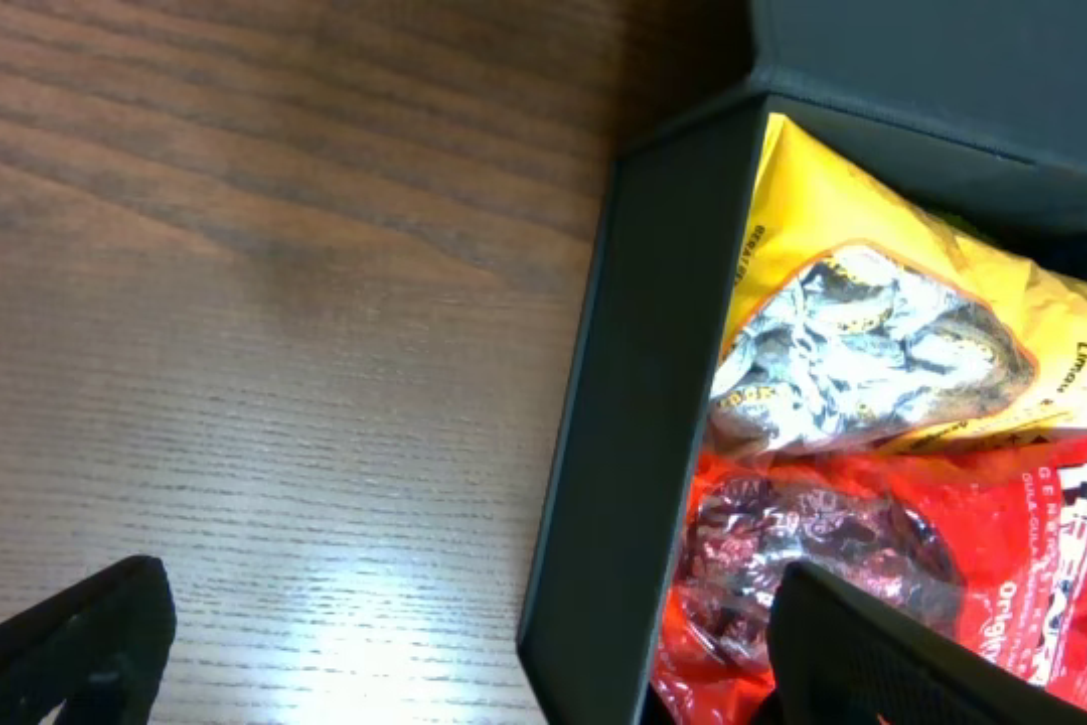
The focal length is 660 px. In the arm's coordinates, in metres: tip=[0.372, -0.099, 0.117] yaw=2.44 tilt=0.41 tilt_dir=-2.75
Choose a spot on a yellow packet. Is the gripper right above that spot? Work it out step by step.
Yellow packet: at (910, 343)
Where the gripper would land: (388, 426)
Gap right in the picture ≈ 0.135 m
Gap up in the picture ≈ 0.033 m
Picture right, in the arm's axes = (cos(yaw), sin(yaw)) = (cos(2.44), sin(2.44)) = (-0.764, 0.645)
Picture up, in the arm's axes = (-sin(yaw), cos(yaw)) = (-0.645, -0.764)
Move = gap right · picture right + gap up · picture up = 0.135 · (-0.764, 0.645) + 0.033 · (-0.645, -0.764) = (-0.124, 0.062) m
Goal = tip + move = (0.372, -0.099) + (-0.124, 0.062) = (0.248, -0.037) m
Length of the move = √((-0.124)² + 0.062²) = 0.139 m
Lined up (within 0.02 m)? 0.139 ≥ 0.02, so no
